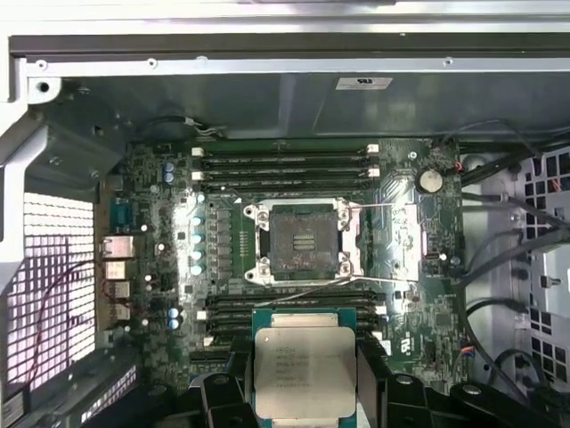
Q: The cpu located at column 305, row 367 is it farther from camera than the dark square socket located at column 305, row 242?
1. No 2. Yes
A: 1.
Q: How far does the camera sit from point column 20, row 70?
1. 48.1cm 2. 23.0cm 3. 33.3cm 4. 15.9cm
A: 4.
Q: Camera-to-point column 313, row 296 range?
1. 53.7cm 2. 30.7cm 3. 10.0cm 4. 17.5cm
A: 2.
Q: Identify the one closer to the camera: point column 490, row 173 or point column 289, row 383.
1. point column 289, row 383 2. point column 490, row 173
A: 1.
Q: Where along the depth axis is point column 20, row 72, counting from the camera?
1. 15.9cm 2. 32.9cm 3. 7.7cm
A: 1.
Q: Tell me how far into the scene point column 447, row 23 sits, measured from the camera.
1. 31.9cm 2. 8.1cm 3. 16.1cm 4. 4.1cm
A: 3.
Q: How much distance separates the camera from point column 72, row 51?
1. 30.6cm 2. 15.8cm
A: 2.
